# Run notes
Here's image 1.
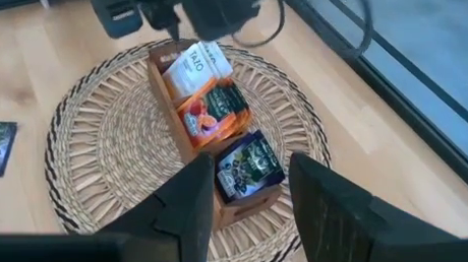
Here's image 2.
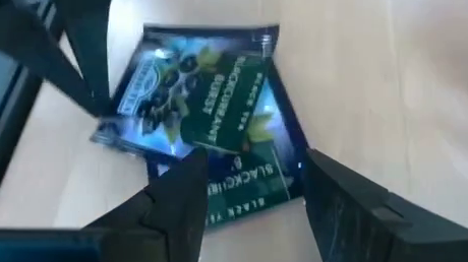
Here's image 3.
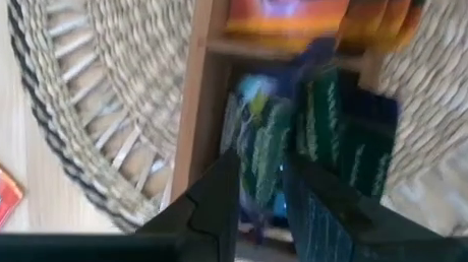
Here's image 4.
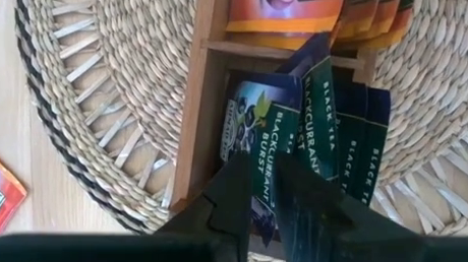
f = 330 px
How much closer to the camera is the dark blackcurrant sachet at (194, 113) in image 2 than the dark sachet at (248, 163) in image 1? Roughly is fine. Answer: 10in
